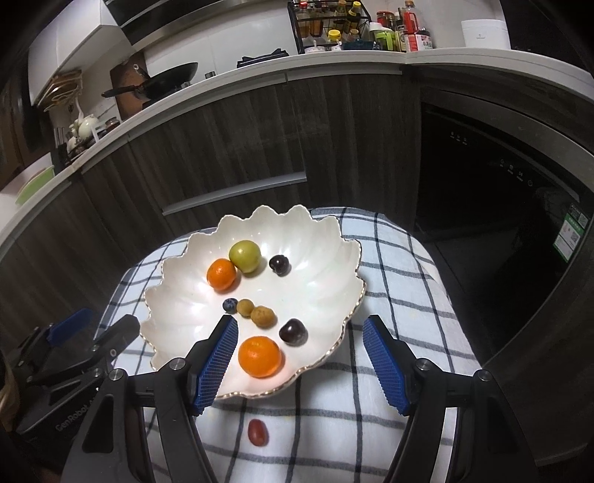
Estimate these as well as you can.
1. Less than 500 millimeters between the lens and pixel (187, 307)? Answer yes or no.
yes
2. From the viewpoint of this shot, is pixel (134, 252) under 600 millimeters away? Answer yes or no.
no
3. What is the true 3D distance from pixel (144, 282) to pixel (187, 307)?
about 164 millimeters
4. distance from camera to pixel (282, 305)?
about 284 millimeters
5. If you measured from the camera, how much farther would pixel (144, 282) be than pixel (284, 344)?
about 132 millimeters
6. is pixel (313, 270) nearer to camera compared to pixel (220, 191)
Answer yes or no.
yes
